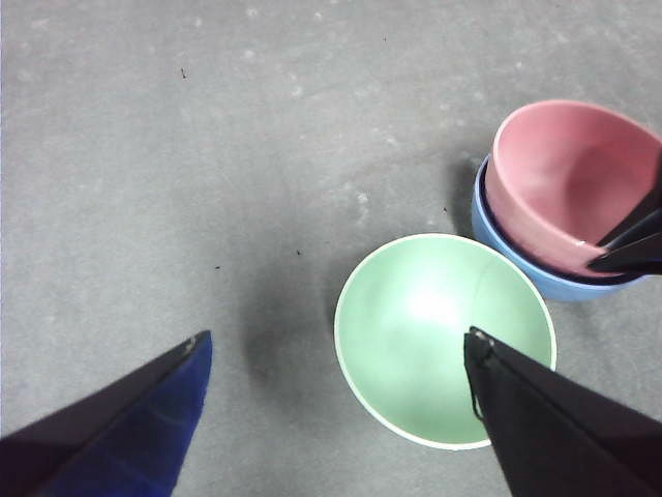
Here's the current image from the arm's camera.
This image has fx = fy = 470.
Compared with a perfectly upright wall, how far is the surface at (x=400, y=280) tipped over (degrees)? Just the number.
31
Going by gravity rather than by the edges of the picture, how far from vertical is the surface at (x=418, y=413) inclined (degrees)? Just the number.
35
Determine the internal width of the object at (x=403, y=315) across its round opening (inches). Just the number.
5.5
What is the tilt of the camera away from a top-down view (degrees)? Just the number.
27
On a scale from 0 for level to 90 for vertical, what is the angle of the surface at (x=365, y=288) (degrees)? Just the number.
67
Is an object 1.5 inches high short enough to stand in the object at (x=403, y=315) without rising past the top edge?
yep
